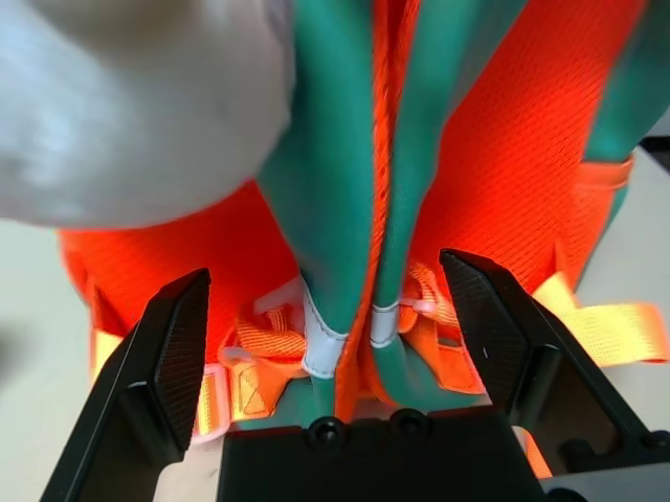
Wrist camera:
(1) What is the depth value of the spot at [207, 468]? (in cm)
Solution: 20.9cm
